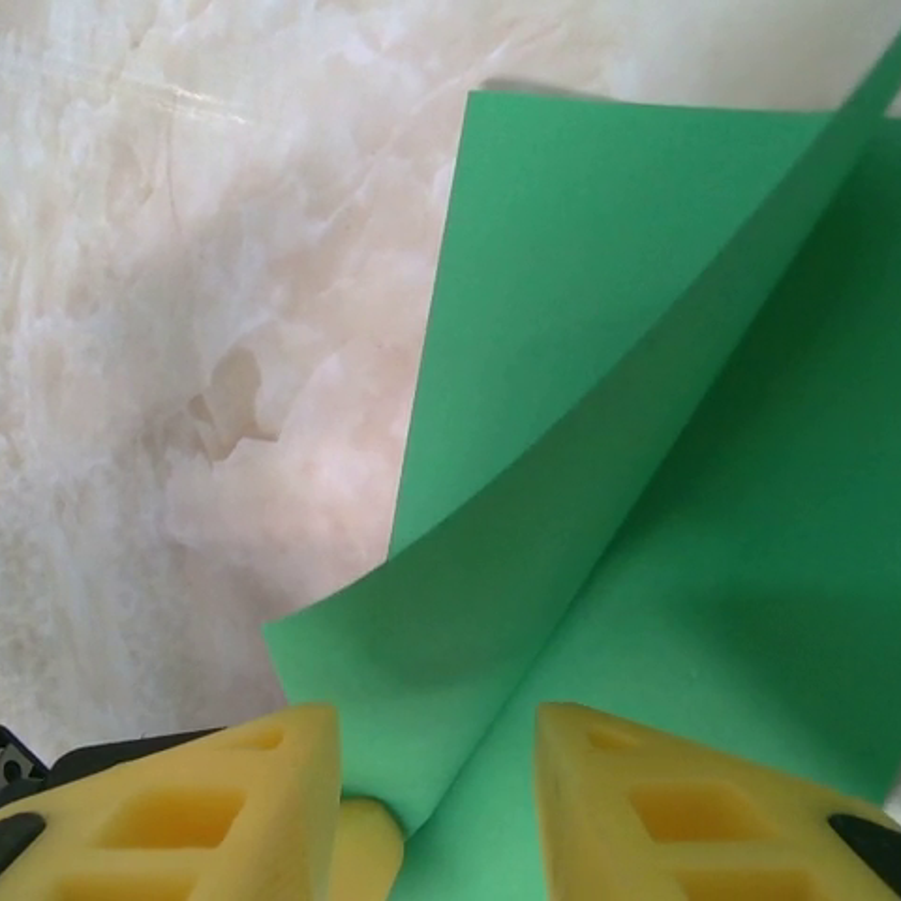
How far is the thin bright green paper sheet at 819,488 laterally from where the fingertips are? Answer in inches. right by 1.9
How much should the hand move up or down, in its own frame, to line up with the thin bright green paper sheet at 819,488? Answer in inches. up by 1.1
